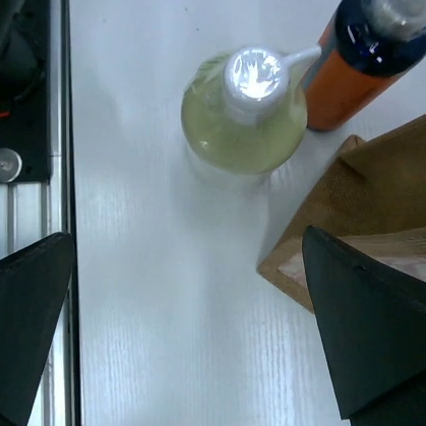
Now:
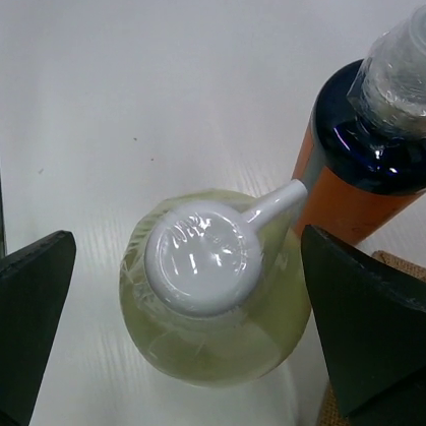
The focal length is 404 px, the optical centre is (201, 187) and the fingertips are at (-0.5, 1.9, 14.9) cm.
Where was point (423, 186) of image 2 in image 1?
[395, 72]
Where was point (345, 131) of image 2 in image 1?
[354, 28]
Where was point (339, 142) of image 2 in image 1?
[348, 35]
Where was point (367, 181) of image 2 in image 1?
[360, 64]
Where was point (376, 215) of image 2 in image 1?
[359, 92]
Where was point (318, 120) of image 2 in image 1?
[338, 17]
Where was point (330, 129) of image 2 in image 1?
[345, 25]
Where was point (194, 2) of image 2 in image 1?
out of view
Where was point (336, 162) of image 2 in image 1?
[343, 48]
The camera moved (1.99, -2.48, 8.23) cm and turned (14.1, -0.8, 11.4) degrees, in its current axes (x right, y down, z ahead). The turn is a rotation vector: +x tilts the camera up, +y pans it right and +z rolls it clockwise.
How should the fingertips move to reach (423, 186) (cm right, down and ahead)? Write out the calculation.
In image 1: (395, 72)
Lens distortion: small
Without the rotation = (395, 72) rotated by (-14.1, 0.8, -11.4) degrees = (376, 139)
Disparity in x = 376 − 423 = -47 px
Pixels from centre = 376 − 201 = 175 px
Depth = (focal length × move right − pixels from centre × move ahead) / disparity = (404 × 1.99 − 175 × 8.23) / (-47) = (803.96 − 1440.25) / (-47) = -636.29 / (-47) = 13.5 cm
Right of the camera = (x − centre x) × depth / focal length = (423 − 201) × 13.5 / 404 = 7.4 cm
Down from the camera = (y − centre y) × depth / focal length = (186 − 187) × 13.5 / 404 = 0.0 cm
Offset = (right, down, depth) − fingertips = (7.4, 0.0, 13.5) − (-0.5, 1.9, 14.9) = (7.9, -1.9, -1.4) cm
Between the fingers? no
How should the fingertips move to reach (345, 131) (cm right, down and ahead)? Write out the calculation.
In image 1: (354, 28)
Lens distortion: small, but the shift is too small to rely on once the turn is undone
Depth by eye ≈ 13.0 cm
Right of the camera = (x − centre x) × depth / focal length = (345 − 201) × 13.0 / 404 = 4.6 cm
Down from the camera = (y − centre y) × depth / focal length = (131 − 187) × 13.0 / 404 = -1.8 cm
Offset = (right, down, depth) − fingertips = (4.6, -1.8, 13.0) − (-0.5, 1.9, 14.9) = (5.1, -3.7, -1.9) cm
Between the fingers? no
